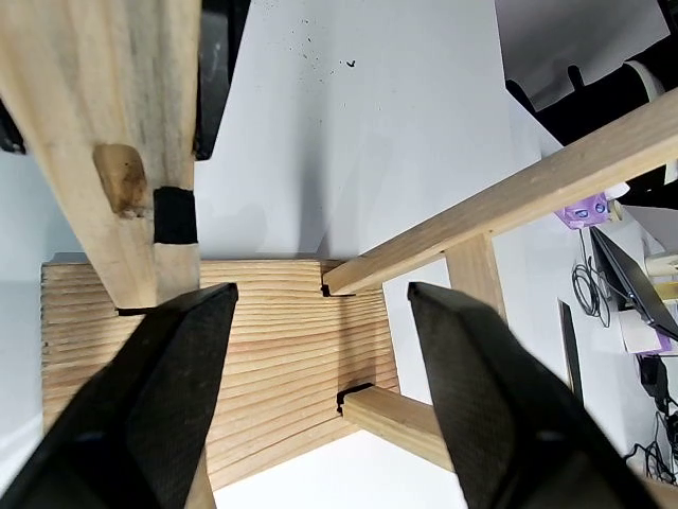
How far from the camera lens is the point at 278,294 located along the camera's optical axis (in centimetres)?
20.7

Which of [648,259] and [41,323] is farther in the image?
[648,259]

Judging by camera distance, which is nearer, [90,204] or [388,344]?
[90,204]

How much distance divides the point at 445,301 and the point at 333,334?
15.2 centimetres

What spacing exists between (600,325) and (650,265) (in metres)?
0.461

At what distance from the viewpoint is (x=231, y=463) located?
0.564ft

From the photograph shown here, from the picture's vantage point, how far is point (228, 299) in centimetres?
9.3

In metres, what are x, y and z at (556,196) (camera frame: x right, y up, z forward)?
(0.089, 0.030, 0.128)

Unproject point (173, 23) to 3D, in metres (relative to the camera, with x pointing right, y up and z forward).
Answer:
(-0.030, 0.047, 0.061)

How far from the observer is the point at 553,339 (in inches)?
17.55

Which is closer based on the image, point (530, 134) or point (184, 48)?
point (184, 48)

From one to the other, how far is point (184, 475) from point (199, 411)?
1.3cm

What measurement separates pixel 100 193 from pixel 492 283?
0.505ft

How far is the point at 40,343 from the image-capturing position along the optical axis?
15.2 centimetres

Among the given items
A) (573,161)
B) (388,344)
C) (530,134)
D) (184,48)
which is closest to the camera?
(184,48)

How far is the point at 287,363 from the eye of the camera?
0.202m

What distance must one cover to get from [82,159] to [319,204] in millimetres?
196

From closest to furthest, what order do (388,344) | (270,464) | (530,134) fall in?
1. (270,464)
2. (388,344)
3. (530,134)

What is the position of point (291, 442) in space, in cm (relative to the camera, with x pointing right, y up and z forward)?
(-2.5, -10.3, 19.4)

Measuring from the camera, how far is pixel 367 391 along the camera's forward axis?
22.2 centimetres

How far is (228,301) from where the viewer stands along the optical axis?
0.094 meters

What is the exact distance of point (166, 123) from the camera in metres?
0.073

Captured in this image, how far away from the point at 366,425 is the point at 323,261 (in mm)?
113
